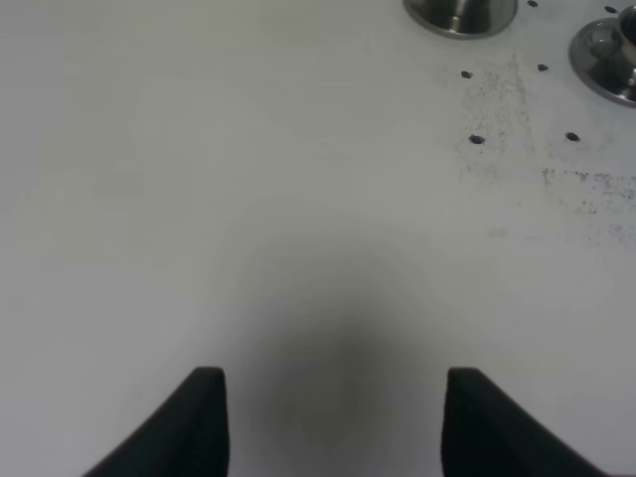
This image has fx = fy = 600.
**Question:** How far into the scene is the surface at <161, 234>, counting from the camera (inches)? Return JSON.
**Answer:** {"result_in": 14.0}

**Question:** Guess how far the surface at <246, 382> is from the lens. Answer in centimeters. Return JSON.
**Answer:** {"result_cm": 30.9}

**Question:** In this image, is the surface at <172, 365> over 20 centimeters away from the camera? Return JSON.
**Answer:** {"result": true}

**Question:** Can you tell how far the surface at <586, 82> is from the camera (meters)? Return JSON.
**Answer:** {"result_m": 0.464}

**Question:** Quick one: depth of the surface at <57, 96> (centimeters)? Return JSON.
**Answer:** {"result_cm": 41.4}

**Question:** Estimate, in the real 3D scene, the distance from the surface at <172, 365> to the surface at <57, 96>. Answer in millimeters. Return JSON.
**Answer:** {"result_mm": 218}

